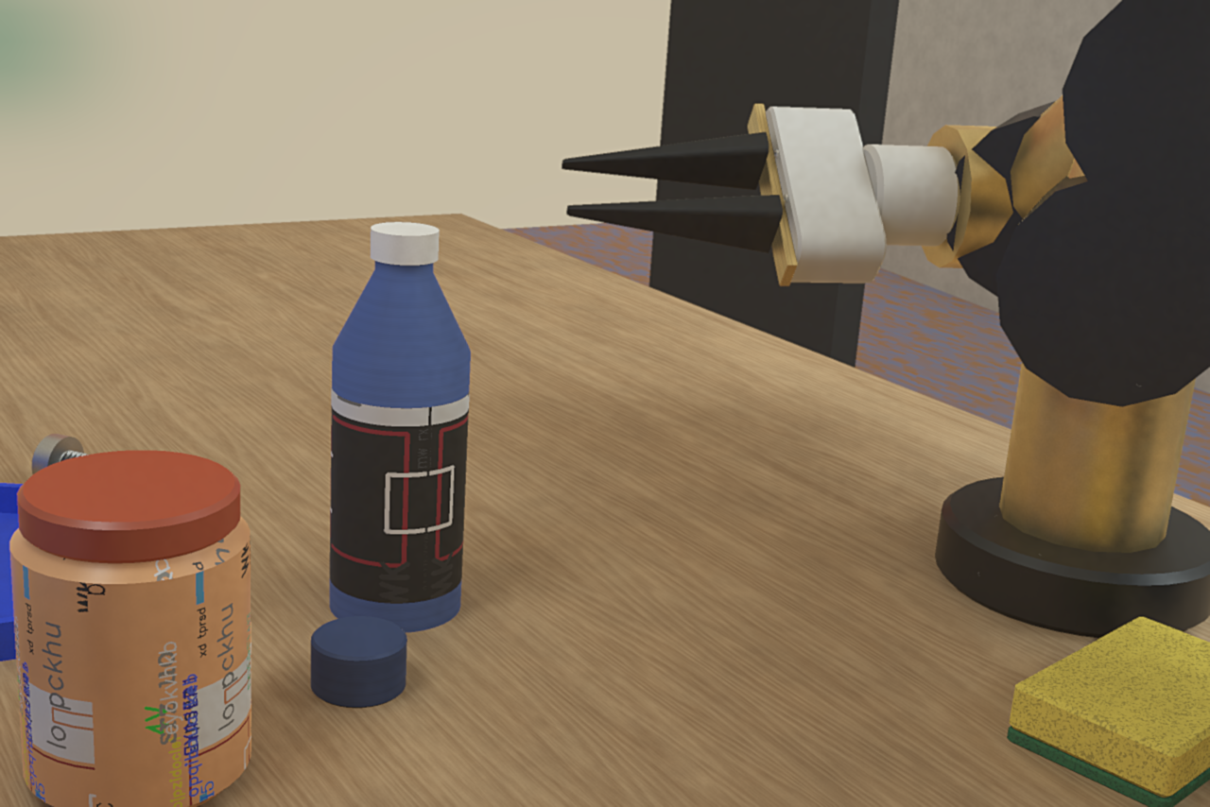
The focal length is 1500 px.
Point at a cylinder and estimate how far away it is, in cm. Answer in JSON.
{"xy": [358, 661], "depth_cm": 61.3}
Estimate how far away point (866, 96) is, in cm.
287.2
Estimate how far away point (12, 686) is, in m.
0.62
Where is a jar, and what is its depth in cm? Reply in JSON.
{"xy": [132, 630], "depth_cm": 50.5}
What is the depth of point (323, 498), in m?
0.84
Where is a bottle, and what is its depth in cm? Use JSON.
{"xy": [399, 441], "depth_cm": 66.0}
